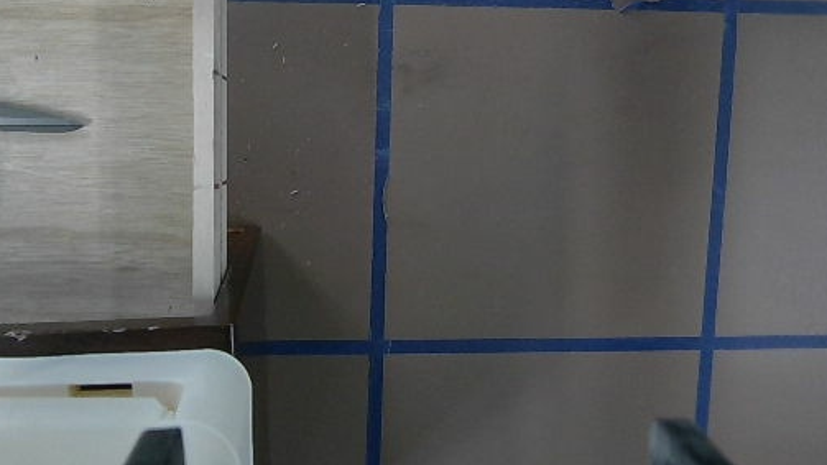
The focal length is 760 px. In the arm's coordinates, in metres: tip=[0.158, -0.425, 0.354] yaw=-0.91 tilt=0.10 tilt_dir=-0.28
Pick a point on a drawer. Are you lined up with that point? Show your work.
Drawer: pixel (23, 181)
Where the gripper would land: (335, 229)
Error right in the image ≈ -0.157 m
Error up in the image ≈ 0.045 m
Image right, in the arm's axes = (cos(yaw), sin(yaw)) = (cos(-0.91), sin(-0.91)) = (0.614, -0.790)
Image up, in the arm's axes = (-sin(yaw), cos(yaw)) = (0.790, 0.614)
Move = error right * image right + error up * image up = -0.157 * (0.614, -0.790) + 0.045 * (0.790, 0.614) = (-0.061, 0.152) m
Goal = tip + move = (0.158, -0.425) + (-0.061, 0.152) = (0.097, -0.273) m
Distance to move = sqrt((-0.061)^2 + 0.152^2) = 0.164 m
Lined up (within 0.02 m)? 0.164 >= 0.02, so no
